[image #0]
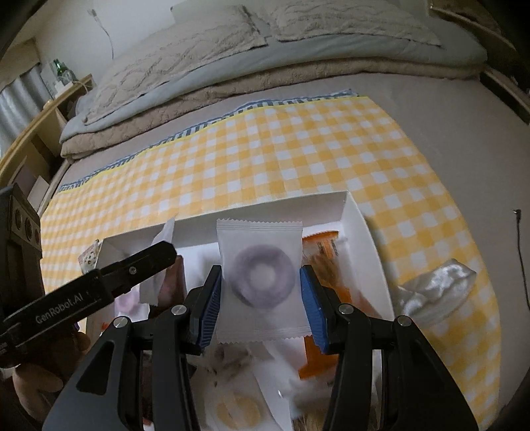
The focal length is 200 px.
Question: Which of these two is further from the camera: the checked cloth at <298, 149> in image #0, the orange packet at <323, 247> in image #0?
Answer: checked cloth

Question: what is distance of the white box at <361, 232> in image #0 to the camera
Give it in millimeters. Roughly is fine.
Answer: 170

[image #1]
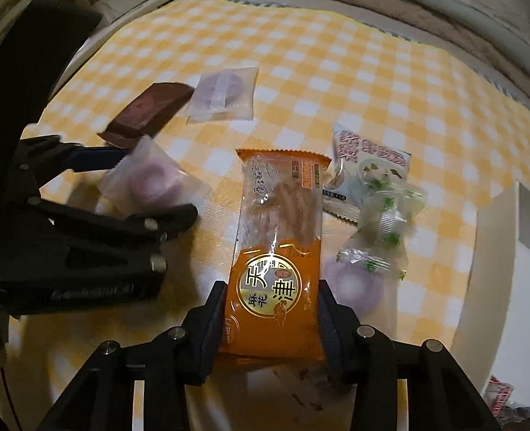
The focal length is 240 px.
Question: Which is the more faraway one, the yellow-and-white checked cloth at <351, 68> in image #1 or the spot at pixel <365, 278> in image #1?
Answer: yellow-and-white checked cloth at <351, 68> in image #1

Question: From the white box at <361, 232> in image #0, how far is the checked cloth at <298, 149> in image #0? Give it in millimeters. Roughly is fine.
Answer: 177

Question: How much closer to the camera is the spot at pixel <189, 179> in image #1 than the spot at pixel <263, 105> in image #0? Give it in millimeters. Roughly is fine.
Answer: 213

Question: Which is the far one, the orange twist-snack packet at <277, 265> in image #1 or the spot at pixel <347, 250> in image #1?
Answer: spot at pixel <347, 250> in image #1

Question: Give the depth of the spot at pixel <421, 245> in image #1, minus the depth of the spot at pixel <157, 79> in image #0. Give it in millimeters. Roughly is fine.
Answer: -372

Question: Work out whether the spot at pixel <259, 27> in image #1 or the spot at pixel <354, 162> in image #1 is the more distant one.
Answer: spot at pixel <259, 27> in image #1

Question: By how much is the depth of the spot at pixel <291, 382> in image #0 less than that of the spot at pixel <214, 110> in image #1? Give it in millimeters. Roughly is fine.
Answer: 45

